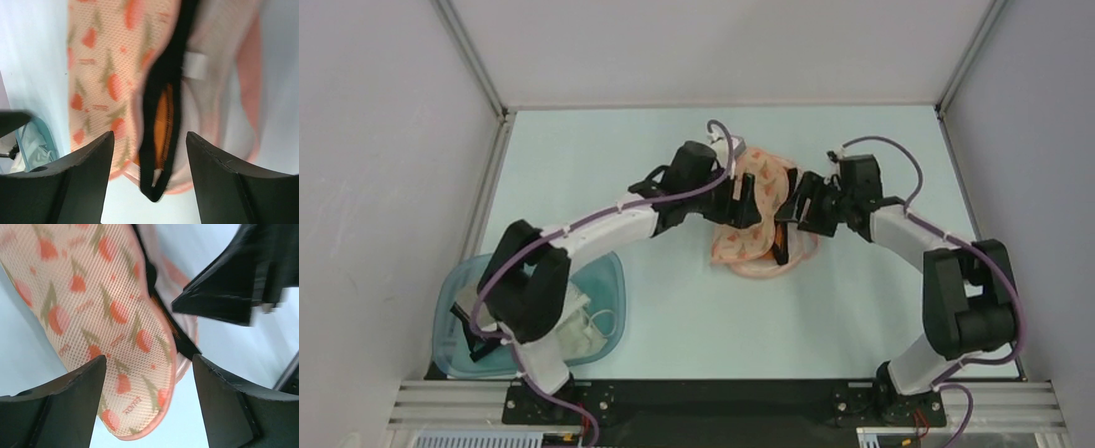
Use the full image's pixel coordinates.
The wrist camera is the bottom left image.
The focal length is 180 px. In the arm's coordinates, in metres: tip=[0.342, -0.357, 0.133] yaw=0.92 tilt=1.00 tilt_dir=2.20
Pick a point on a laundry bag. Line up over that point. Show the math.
Laundry bag: at (107, 317)
Spot straight below the gripper: (127, 356)
Gap right in the image ≈ -0.022 m
Gap up in the image ≈ 0.044 m
Image right, in the arm's axes = (cos(yaw), sin(yaw)) = (cos(0.92), sin(0.92)) = (0.606, 0.796)
Image up, in the arm's axes = (-sin(yaw), cos(yaw)) = (-0.796, 0.606)
Move = gap right × image right + gap up × image up = -0.022 × (0.606, 0.796) + 0.044 × (-0.796, 0.606) = (-0.048, 0.009) m
Goal = tip + move = (0.342, -0.357) + (-0.048, 0.009) = (0.294, -0.348) m
Length of the move = √((-0.048)² + 0.009²) = 0.049 m
Lined up before the move (within 0.02 m)? 0.049 ≥ 0.02, so no
